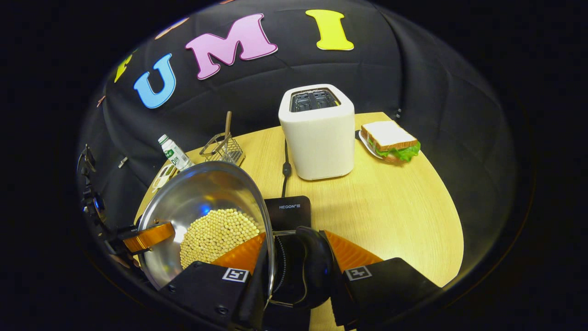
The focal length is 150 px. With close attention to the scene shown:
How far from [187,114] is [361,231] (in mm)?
879

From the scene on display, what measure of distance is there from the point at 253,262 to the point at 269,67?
2.164 feet

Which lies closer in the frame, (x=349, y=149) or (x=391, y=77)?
(x=349, y=149)

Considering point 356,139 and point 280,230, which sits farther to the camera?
point 356,139

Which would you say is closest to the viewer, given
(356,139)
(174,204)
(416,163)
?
(174,204)

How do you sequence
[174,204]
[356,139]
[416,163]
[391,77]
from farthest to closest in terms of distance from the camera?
[391,77] > [356,139] > [416,163] > [174,204]

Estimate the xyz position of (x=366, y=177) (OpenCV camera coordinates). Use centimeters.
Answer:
(14.7, 1.8, 27.6)

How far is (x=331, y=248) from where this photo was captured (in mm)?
99

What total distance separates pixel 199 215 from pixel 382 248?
31.2 cm

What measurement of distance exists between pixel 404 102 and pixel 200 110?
1.04 m

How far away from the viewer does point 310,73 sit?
1.580 ft

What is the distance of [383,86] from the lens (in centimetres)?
50.1

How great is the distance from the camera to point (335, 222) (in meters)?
0.23

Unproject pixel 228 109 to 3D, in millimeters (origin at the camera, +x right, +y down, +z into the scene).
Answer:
(-313, -318, 587)

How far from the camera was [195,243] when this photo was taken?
16.6 cm

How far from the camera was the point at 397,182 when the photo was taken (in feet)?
0.80

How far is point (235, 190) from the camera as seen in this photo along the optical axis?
0.19 metres

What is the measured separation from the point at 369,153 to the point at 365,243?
0.757ft

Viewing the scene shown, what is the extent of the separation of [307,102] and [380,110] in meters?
0.57

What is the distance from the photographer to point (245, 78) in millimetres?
481

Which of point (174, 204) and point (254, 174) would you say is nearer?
point (174, 204)

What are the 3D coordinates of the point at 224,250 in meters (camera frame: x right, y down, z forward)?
(-0.096, 0.126, 0.155)

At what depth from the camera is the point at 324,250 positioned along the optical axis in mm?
96
